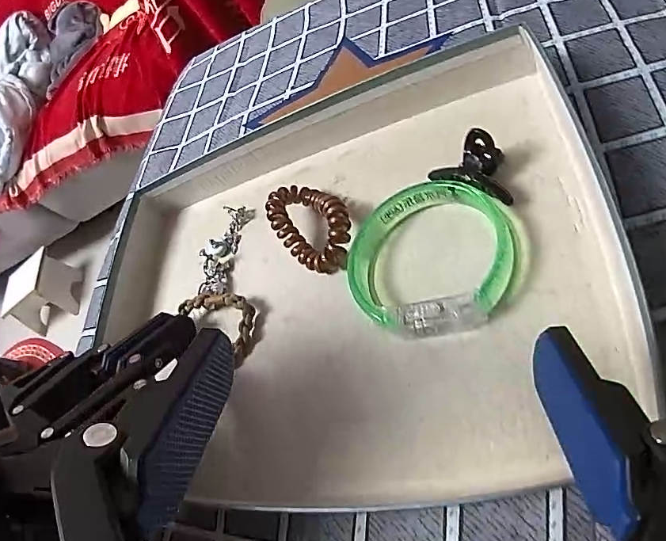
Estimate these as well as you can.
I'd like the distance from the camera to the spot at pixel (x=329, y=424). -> 8.3 in
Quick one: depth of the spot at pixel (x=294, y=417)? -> 8.8 in
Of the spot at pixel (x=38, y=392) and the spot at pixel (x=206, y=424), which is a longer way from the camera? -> the spot at pixel (x=38, y=392)
